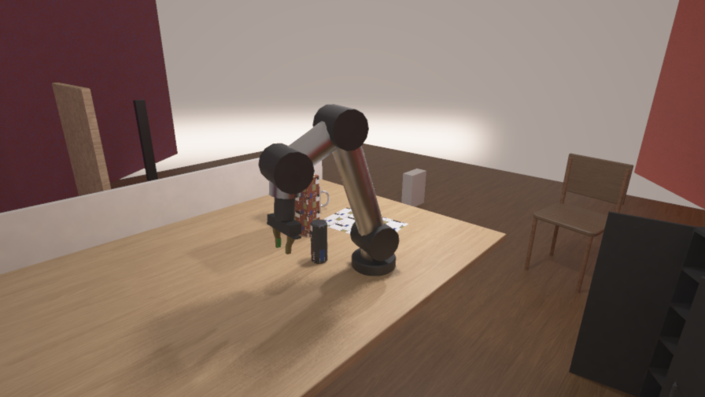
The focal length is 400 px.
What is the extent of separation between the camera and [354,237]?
1.22 metres

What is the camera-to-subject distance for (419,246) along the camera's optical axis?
4.499 ft

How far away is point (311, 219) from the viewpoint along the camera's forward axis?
1.42m

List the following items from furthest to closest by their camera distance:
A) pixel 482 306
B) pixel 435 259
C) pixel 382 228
1. pixel 482 306
2. pixel 435 259
3. pixel 382 228

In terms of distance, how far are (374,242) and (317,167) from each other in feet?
3.25

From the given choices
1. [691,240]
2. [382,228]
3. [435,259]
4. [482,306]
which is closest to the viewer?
[382,228]

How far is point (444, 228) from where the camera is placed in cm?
151.6

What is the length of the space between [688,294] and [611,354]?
1.466ft

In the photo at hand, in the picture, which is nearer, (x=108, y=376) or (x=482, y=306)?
(x=108, y=376)

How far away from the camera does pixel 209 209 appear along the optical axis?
164.8 centimetres

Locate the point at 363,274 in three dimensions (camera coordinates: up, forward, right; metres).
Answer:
(-0.228, 1.192, 0.034)

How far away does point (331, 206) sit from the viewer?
172.2 centimetres

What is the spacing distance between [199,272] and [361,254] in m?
0.49

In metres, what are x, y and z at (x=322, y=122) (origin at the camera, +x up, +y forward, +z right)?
(0.193, 1.008, -0.075)

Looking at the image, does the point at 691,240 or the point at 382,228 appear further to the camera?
the point at 691,240

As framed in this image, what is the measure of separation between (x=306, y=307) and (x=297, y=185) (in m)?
0.33

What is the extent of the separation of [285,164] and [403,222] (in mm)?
746

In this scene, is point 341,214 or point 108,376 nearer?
point 108,376

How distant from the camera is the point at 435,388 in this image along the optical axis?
6.378 feet

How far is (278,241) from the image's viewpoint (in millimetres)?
1072

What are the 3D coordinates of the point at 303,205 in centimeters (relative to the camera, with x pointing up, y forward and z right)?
(-2.6, 140.4, -17.4)

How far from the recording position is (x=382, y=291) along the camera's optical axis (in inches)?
43.73

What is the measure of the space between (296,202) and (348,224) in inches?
9.28
